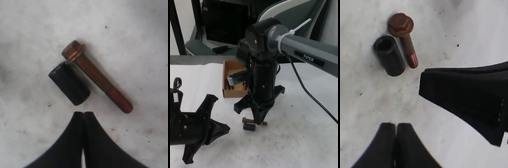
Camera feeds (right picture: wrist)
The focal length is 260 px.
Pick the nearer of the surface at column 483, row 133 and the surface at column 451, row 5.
The surface at column 483, row 133 is nearer.
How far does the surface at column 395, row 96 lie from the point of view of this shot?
Looks like 26.3 centimetres.
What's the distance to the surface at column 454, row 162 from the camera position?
Approximately 67.8 centimetres.
